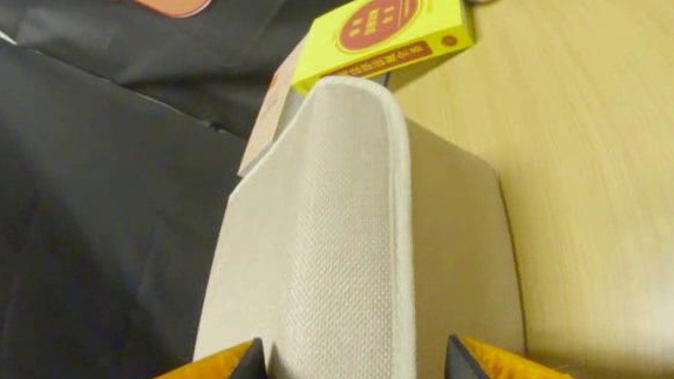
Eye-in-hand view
- is the camera less than 110 centimetres away from the spot at 80,266
- Yes
- is the camera less than 30 centimetres away from the beige fabric storage box lid located at 335,275
- Yes
- is the camera less than 62 centimetres away from the spot at 542,17
- Yes
- is the camera less than 24 centimetres away from the spot at 436,56
- No
- is the camera less than 30 centimetres away from the spot at 353,195
- Yes
